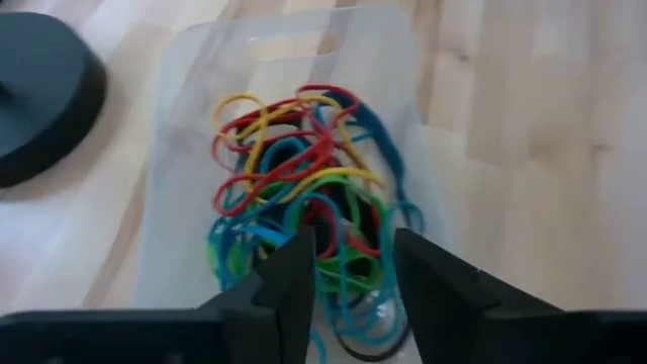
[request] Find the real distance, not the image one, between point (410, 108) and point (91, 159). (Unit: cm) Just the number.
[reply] 24.6
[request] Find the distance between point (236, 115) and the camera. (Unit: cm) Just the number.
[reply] 25.6
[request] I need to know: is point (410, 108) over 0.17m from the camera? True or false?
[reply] true
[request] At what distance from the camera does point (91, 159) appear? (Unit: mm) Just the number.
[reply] 245
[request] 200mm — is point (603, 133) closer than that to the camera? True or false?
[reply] false
